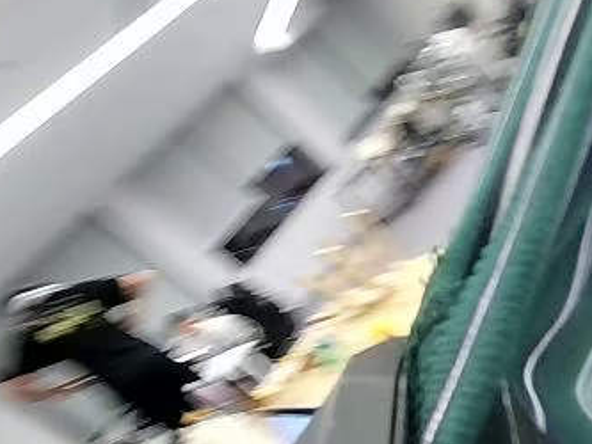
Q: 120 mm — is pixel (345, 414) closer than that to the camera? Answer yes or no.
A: yes
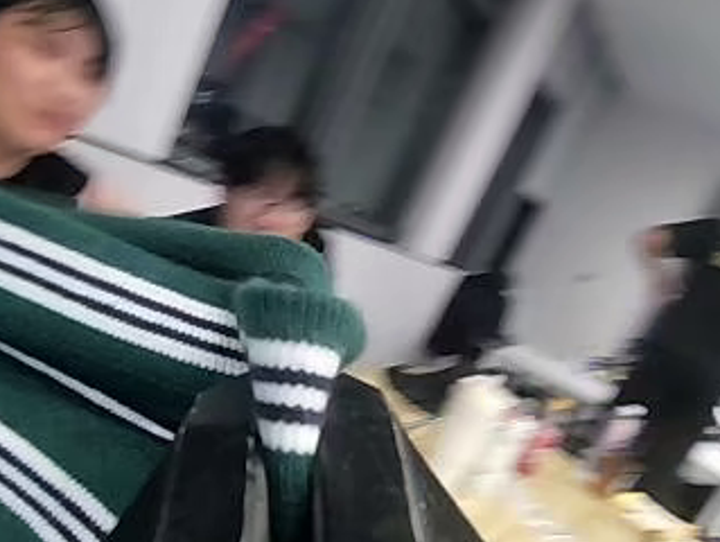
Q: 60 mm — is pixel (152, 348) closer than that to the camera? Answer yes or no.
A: no
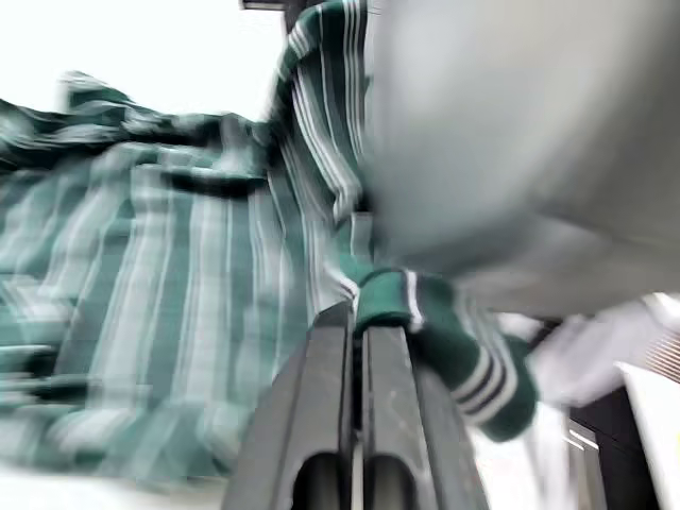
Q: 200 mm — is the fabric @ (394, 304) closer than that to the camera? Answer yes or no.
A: yes
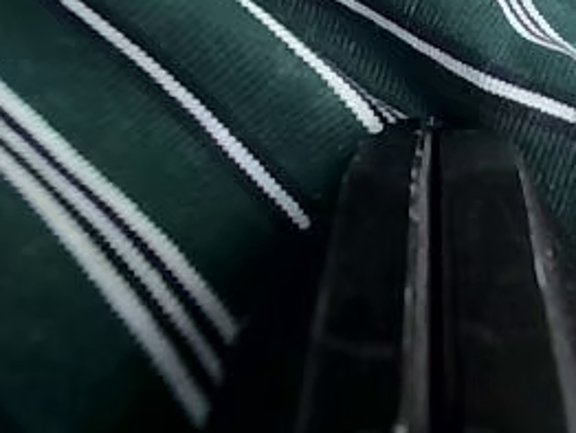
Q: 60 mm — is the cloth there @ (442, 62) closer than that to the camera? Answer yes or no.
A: no
